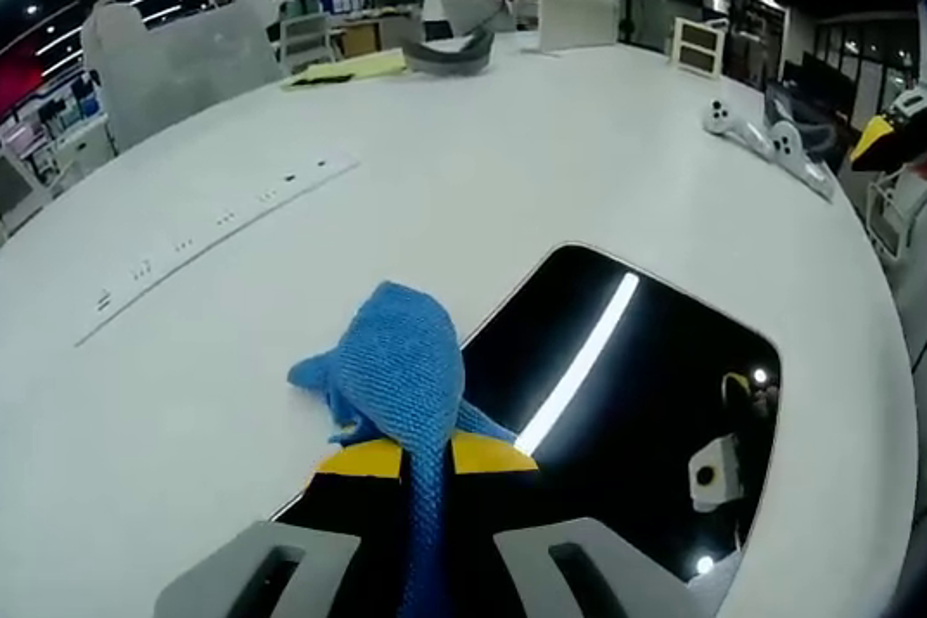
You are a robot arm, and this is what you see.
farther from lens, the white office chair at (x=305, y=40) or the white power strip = The white office chair.
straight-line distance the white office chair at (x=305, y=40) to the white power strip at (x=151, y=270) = 287.5 cm.
